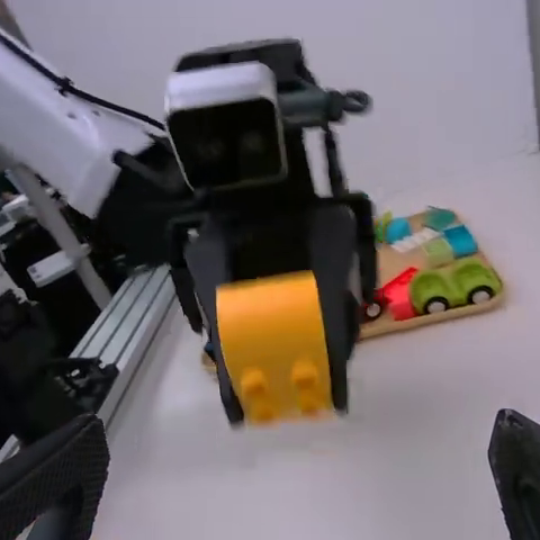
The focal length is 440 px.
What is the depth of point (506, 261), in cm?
54.6
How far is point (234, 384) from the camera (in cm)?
14.0
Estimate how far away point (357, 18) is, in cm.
70.3
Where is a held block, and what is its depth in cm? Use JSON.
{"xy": [272, 348], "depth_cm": 13.7}
